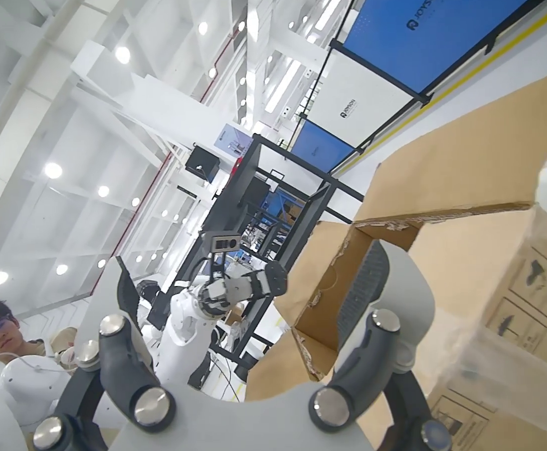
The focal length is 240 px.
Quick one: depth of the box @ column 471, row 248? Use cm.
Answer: ~19.7 centimetres
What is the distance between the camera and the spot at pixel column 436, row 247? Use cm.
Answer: ~24.0 centimetres
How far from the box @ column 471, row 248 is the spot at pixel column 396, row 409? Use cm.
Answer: ~17.1 centimetres
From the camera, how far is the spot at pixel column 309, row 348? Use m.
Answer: ~0.391 metres
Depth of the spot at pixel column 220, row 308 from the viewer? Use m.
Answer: ~0.421 metres
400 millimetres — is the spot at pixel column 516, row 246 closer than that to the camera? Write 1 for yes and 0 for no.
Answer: 1
